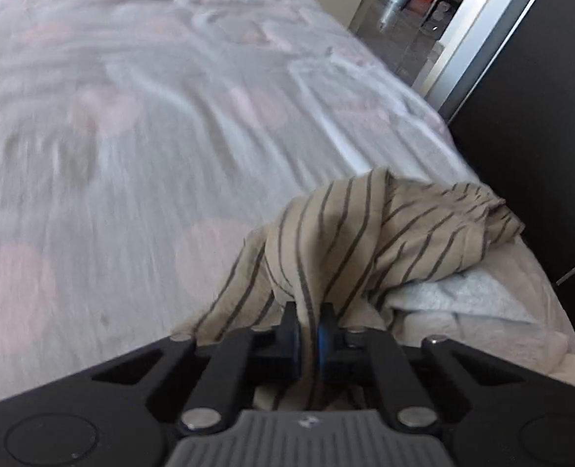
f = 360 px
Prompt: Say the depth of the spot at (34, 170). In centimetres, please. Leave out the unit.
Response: 22.9

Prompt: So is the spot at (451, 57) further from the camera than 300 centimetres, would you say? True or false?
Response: false

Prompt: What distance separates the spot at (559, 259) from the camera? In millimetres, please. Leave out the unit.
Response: 1090

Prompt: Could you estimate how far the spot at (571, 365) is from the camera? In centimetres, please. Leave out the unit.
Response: 14.3

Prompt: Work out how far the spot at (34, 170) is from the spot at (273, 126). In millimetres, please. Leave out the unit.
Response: 221

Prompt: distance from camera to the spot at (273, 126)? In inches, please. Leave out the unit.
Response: 13.6

